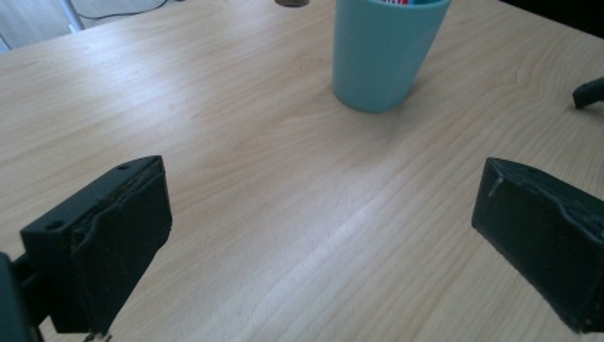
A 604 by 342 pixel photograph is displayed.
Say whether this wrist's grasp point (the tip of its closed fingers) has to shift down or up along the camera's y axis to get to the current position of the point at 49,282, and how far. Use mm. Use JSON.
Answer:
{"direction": "down", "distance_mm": 19}

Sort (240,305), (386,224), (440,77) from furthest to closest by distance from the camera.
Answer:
(440,77) > (386,224) > (240,305)

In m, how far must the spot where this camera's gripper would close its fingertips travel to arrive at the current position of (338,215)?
0.113

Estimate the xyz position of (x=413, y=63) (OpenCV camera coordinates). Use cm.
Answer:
(9.2, -8.8, 25.3)

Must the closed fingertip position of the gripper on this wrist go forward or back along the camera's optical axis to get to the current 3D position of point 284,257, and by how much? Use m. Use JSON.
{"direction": "forward", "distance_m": 0.088}

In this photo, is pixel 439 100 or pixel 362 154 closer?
pixel 362 154

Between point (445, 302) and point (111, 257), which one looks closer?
point (111, 257)

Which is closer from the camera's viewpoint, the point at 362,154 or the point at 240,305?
the point at 240,305

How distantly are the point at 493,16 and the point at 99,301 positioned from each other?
53.9 centimetres

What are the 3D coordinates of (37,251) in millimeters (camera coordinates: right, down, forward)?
(-48, 15, 55)

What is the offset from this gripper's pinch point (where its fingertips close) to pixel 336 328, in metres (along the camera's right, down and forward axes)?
(0.010, 0.087, 0.063)

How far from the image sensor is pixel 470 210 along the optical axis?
228 mm

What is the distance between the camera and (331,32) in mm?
379

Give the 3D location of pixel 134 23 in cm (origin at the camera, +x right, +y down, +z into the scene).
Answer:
(-20.3, -17.9, 37.1)

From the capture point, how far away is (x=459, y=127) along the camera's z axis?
283mm

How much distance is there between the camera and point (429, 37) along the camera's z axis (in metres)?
0.236

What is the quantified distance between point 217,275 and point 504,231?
0.524 feet

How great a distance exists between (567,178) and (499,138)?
2.33 inches

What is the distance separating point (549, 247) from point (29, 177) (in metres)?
0.304

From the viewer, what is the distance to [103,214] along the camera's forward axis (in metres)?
0.064

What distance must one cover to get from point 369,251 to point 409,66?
15.3 cm

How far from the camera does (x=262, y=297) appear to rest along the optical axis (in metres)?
0.184

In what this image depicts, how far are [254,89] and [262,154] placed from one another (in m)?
0.086

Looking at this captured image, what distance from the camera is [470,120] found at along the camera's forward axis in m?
0.290

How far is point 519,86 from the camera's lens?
32.9 centimetres

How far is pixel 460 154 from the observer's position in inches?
10.33

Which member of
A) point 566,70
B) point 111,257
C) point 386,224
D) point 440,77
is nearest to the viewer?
point 111,257
